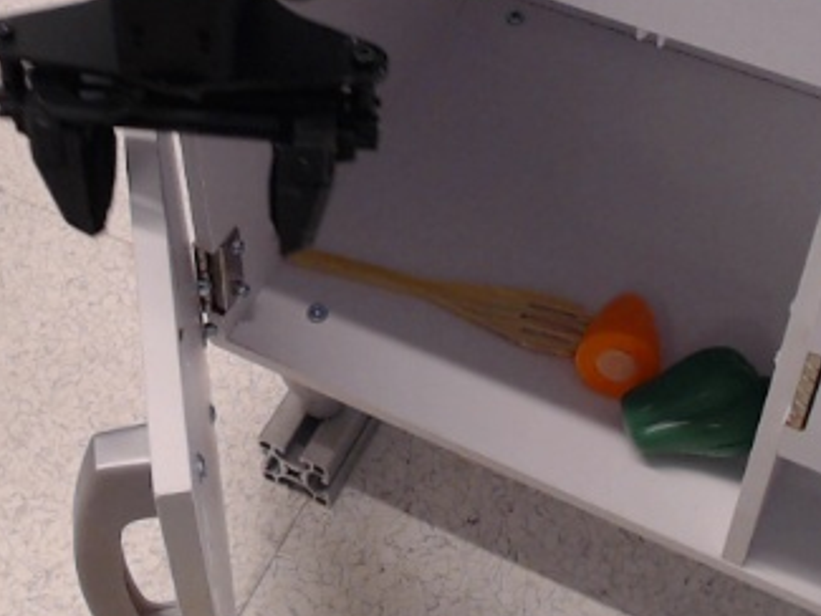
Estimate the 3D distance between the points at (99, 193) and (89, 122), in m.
0.028
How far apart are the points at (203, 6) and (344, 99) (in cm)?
5.6
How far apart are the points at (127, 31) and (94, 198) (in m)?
0.067
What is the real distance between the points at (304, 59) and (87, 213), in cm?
8.1
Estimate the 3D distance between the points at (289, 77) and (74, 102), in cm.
5.9
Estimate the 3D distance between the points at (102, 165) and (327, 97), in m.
0.073
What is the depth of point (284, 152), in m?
0.389
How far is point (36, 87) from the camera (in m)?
0.394
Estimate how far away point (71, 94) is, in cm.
39.7
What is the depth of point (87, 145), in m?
0.402
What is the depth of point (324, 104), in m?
0.388
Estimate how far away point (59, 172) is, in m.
0.405
